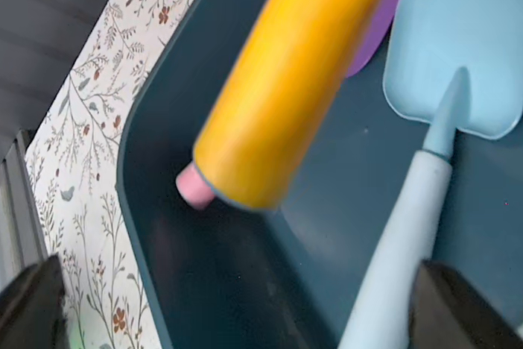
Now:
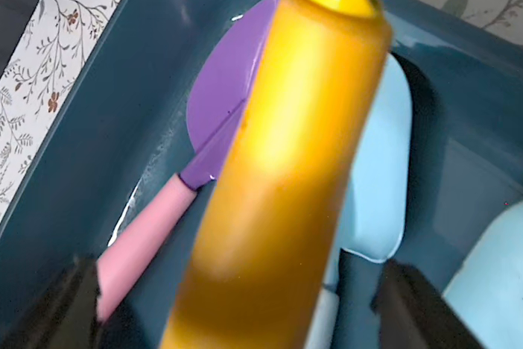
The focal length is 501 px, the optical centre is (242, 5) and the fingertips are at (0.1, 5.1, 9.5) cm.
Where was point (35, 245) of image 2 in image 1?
[162, 123]
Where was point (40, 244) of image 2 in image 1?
[167, 120]
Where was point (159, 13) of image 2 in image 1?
out of view
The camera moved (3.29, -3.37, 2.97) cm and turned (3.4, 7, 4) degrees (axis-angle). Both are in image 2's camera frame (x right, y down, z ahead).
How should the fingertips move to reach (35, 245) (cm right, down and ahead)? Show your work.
Same point in image 1: (162, 123)
Lens distortion: small, but non-square pixels can throw off triangulation
Depth ≈ 28.9 cm
Right of the camera ≈ -11.9 cm
Down from the camera ≈ 12.9 cm
From the fingertips = (right, down, depth) − fingertips = (-11.9, 12.9, 28.9) − (0.1, 5.1, 9.5) = (-12.0, 7.8, 19.4) cm
Between the fingers? no
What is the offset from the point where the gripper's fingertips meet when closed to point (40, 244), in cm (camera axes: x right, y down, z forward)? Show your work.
Same point in image 1: (167, 120)
Lens distortion: small, but non-square pixels can throw off triangulation
Depth ≈ 29.1 cm
Right of the camera ≈ -11.7 cm
Down from the camera ≈ 12.9 cm
From the fingertips = (right, down, depth) − fingertips = (-11.7, 12.9, 29.1) − (0.1, 5.1, 9.5) = (-11.8, 7.8, 19.6) cm
Between the fingers? no
